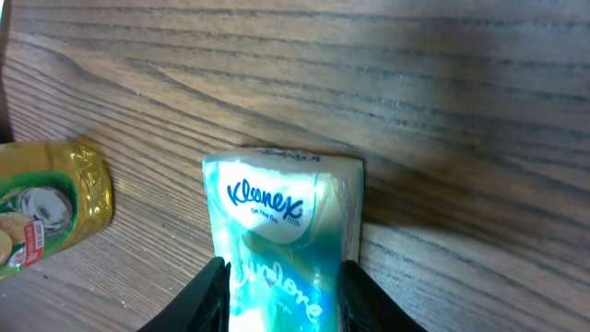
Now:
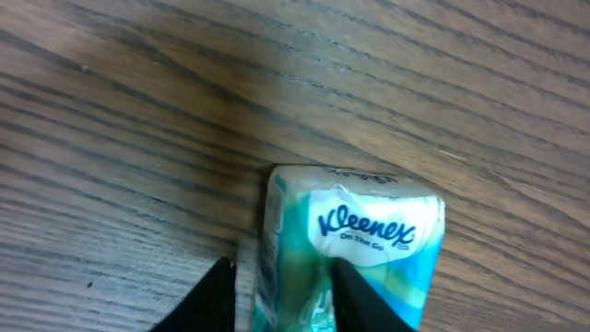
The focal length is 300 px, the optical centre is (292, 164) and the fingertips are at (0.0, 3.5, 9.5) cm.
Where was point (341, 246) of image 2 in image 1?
[252, 220]
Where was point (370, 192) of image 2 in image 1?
[266, 165]
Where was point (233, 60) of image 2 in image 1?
[203, 71]
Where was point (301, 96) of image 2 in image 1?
[251, 89]
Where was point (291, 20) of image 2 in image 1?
[232, 30]
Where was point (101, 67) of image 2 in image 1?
[143, 91]
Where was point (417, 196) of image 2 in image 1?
[310, 172]
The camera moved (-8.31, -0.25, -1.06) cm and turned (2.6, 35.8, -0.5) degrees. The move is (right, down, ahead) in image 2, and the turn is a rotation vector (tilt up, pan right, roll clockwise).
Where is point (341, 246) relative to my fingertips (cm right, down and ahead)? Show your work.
In image 1: (252, 220)
Lens distortion: small
Corrected for the turn = (252, 220) rotated by (-2.6, -35.8, 0.5) degrees = (5, 257)
Disparity in x = 5 - 341 = -336 px
Pixels from centre = 5 - 292 = -287 px
Depth = (focal length × move right - pixels from centre × move ahead) / disparity = (300 × (-8.31) - (-287) × (-1.06)) / (-336) = (-2493 - 304.22) / (-336) = -2797.22 / (-336) = 8.3 cm
Right of the camera = (x - centre x) × depth / focal length = (341 - 292) × 8.3 / 300 = 1.4 cm
Down from the camera = (y - centre y) × depth / focal length = (246 - 164) × 8.3 / 300 = 2.3 cm
Offset = (right, down, depth) - fingertips = (1.4, 2.3, 8.3) - (0.0, 3.5, 9.5) = (1.4, -1.2, -1.2) cm
Is that point where the fingertips would close? maybe
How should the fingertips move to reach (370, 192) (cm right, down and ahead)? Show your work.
In image 1: (266, 165)
Lens distortion: small
Corrected for the turn = (266, 165) rotated by (-2.6, -35.8, 0.5) degrees = (33, 180)
Disparity in x = 33 - 370 = -337 px
Pixels from centre = 33 - 292 = -259 px
Depth = (focal length × move right - pixels from centre × move ahead) / disparity = (300 × (-8.31) - (-259) × (-1.06)) / (-337) = (-2493 - 274.54) / (-337) = -2767.54 / (-337) = 8.2 cm
Right of the camera = (x - centre x) × depth / focal length = (370 - 292) × 8.2 / 300 = 2.1 cm
Down from the camera = (y - centre y) × depth / focal length = (192 - 164) × 8.2 / 300 = 0.8 cm
Offset = (right, down, depth) - fingertips = (2.1, 0.8, 8.2) - (0.0, 3.5, 9.5) = (2.1, -2.7, -1.3) cm
Is that point where the fingertips would close? no
